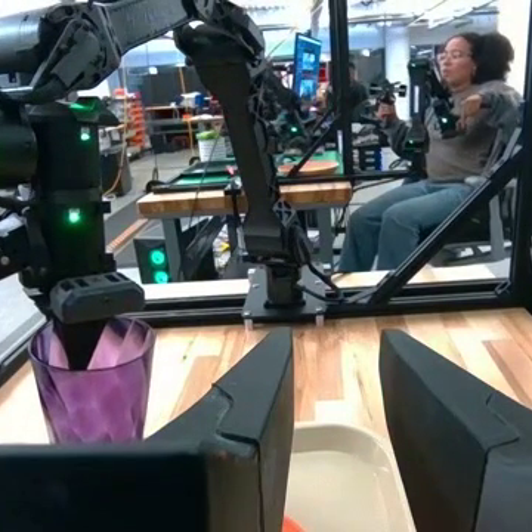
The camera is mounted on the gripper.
gripper-frame offset to the cup at (x=98, y=399)?
1) right by 16.4 cm / down by 15.6 cm / forward by 20.3 cm
2) right by 16.4 cm / up by 15.6 cm / forward by 20.3 cm
3) left by 16.4 cm / down by 15.6 cm / forward by 20.3 cm
4) left by 16.4 cm / up by 15.6 cm / forward by 20.3 cm
3
